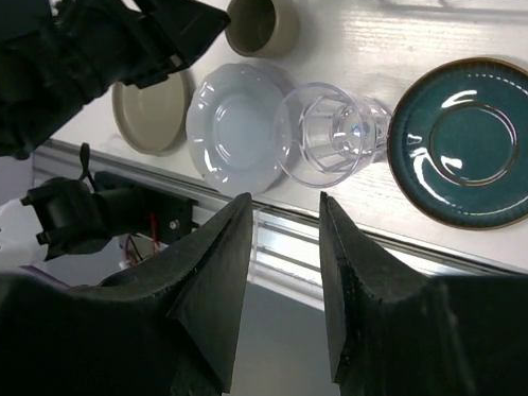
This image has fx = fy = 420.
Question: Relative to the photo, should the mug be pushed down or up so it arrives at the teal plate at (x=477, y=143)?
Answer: down

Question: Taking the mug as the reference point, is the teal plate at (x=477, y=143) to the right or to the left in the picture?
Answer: right

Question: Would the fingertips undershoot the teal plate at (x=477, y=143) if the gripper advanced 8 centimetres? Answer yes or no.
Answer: yes

